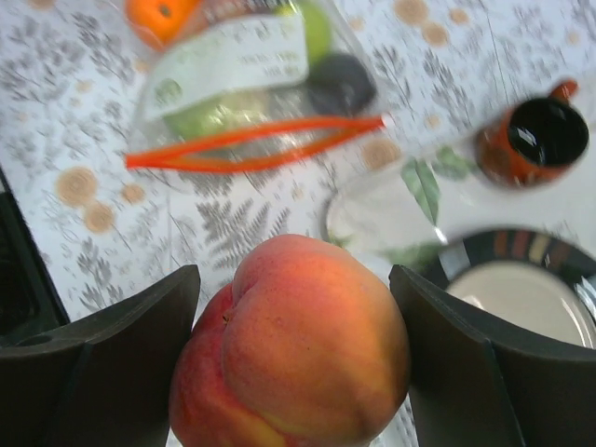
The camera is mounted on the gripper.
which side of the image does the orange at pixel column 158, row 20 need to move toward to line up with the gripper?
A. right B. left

A. right

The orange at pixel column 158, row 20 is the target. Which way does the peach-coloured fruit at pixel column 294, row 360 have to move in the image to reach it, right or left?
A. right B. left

B. left

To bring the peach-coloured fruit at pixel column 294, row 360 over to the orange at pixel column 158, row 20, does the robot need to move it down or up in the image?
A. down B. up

B. up

